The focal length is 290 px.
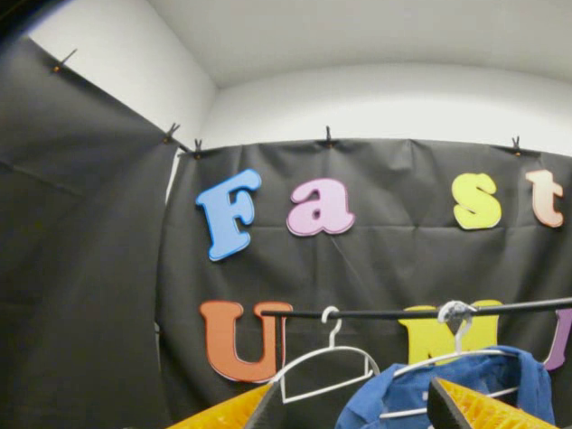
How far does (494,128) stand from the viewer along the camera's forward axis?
163.4cm

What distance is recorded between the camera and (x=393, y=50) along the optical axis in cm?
205.9

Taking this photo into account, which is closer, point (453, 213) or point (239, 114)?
point (453, 213)

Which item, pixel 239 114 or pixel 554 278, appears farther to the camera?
pixel 239 114

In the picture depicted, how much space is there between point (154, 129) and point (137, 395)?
1.072 meters

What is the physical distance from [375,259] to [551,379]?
816 millimetres

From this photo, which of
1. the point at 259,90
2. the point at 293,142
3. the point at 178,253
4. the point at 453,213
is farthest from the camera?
the point at 259,90

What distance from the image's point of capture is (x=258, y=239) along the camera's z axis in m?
0.947

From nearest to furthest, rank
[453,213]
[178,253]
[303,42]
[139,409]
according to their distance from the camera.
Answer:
[139,409]
[453,213]
[178,253]
[303,42]

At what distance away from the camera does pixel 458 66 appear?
80.54 inches

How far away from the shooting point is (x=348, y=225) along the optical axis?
0.901 m

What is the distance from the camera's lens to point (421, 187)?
0.924m

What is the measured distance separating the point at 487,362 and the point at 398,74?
2.519 meters

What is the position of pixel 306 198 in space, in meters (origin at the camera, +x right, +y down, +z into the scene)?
(0.069, -0.064, 0.994)

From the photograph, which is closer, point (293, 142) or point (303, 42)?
point (293, 142)

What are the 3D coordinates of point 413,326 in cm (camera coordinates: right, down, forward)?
(36.3, 37.0, 72.1)

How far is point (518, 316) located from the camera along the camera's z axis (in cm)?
65.4

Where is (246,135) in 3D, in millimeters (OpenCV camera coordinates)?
(-335, -705, 2187)

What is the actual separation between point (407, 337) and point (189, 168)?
1.105 metres

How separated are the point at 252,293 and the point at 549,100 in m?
2.604

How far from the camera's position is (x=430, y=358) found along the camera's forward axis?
2.222 feet

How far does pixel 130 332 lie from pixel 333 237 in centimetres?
73.3

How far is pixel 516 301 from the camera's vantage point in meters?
0.661
